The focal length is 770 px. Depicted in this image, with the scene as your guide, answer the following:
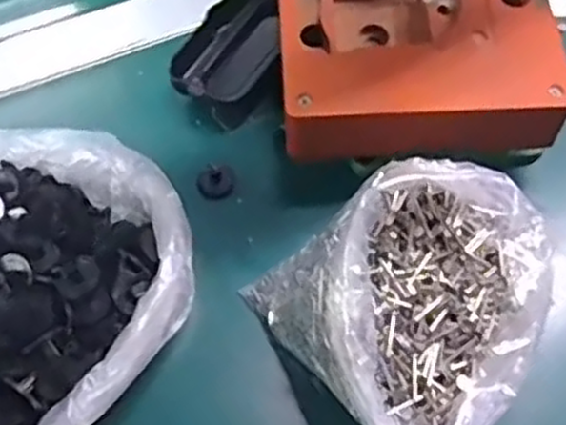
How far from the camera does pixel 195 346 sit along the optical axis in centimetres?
40.1

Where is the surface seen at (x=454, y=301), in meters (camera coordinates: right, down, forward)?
(0.074, 0.038, 0.326)

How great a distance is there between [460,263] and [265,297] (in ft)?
0.38

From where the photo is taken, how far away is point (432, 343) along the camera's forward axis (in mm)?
321

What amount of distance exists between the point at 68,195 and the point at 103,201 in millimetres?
18

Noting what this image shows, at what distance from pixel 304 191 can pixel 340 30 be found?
0.311 ft

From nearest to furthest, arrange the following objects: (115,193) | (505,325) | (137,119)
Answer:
(505,325), (115,193), (137,119)

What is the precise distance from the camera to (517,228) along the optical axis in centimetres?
32.8

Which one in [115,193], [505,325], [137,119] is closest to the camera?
[505,325]

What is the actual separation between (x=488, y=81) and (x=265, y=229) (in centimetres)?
14.8

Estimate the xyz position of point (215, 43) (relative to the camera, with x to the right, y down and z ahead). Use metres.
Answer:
(-0.041, -0.104, 0.472)

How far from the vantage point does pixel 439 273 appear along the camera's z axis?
1.090ft

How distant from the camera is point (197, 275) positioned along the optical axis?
0.42 metres

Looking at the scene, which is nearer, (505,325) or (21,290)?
(505,325)

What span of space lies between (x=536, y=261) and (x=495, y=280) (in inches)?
0.76

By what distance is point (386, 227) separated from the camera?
33.7 centimetres

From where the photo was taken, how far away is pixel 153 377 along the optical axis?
1.293 feet

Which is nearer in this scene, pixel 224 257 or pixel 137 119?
pixel 224 257

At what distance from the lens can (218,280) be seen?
0.42m

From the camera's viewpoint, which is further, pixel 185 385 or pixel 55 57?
pixel 55 57

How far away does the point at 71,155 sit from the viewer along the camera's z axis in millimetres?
416

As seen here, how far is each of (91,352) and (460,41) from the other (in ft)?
0.81

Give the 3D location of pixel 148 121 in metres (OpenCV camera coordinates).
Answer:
(-0.082, -0.056, 0.476)
